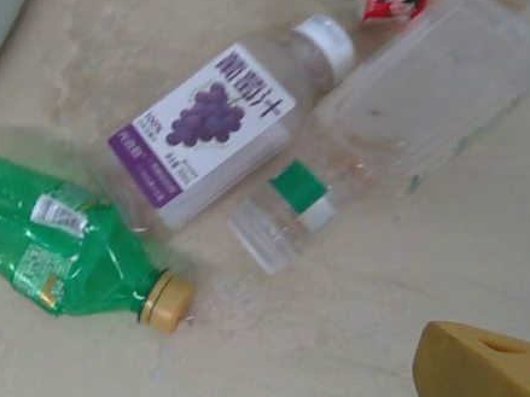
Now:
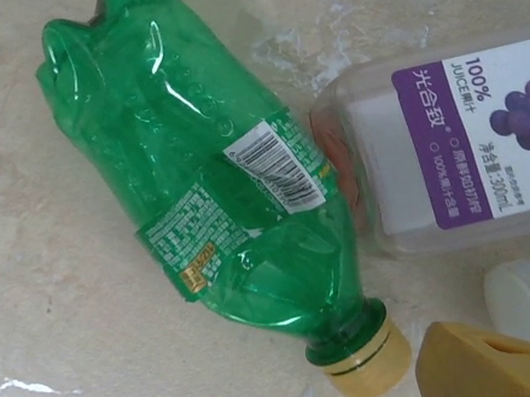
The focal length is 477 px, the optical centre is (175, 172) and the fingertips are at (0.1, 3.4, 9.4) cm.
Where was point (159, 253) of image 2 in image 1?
[24, 292]
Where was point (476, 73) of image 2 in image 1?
[151, 120]
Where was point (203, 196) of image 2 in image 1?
[37, 249]
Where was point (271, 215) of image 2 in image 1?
[76, 243]
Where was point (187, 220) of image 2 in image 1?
[31, 266]
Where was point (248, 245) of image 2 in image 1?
[75, 267]
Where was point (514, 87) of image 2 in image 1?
[174, 117]
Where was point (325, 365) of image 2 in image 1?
[140, 318]
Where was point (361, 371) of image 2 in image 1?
[155, 310]
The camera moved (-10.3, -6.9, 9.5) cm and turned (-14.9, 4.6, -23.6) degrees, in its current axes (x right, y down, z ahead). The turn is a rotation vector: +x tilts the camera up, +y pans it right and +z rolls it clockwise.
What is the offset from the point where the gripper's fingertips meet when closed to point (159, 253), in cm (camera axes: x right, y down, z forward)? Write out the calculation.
In image 1: (24, 292)
Lens distortion: small
With the camera's turn undone = (24, 292) rotated by (14.9, -4.6, 23.6) degrees = (-27, 92)
Disparity in x = -27 − 159 = -186 px
Pixels from centre = -27 − 175 = -202 px
Depth = (focal length × move right − pixels from centre × move ahead) ÷ disparity = (477 × (-10.3) − (-202) × 9.5) ÷ (-186) = (-4913.1 − (-1919)) ÷ (-186) = -2994.1 ÷ (-186) = 16.1 cm
Right of the camera = (x − centre x) × depth ÷ focal length = (159 − 175) × 16.1 ÷ 477 = -0.5 cm
Down from the camera = (y − centre y) × depth ÷ focal length = (253 − 172) × 16.1 ÷ 477 = 2.7 cm
From the fingertips = (right, down, depth) − fingertips = (-0.5, 2.7, 16.1) − (0.1, 3.4, 9.4) = (-0.6, -0.7, 6.7) cm
Would the fingertips close on that exact spot? no
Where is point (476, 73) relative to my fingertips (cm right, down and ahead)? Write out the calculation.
In image 1: (151, 120)
Lens distortion: small
With the camera's turn undone = (151, 120) rotated by (14.9, -4.6, 23.6) degrees = (162, -23)
Disparity in x = 162 − 476 = -314 px
Pixels from centre = 162 − 175 = -13 px
Depth = (focal length × move right − pixels from centre × move ahead) ÷ disparity = (477 × (-10.3) − (-13) × 9.5) ÷ (-314) = (-4913.1 − (-123.5)) ÷ (-314) = -4789.6 ÷ (-314) = 15.3 cm
Right of the camera = (x − centre x) × depth ÷ focal length = (476 − 175) × 15.3 ÷ 477 = 9.7 cm
Down from the camera = (y − centre y) × depth ÷ focal length = (73 − 172) × 15.3 ÷ 477 = -3.2 cm
From the fingertips = (right, down, depth) − fingertips = (9.7, -3.2, 15.3) − (0.1, 3.4, 9.4) = (9.6, -6.6, 5.9) cm
Would the fingertips close on that exact spot? no
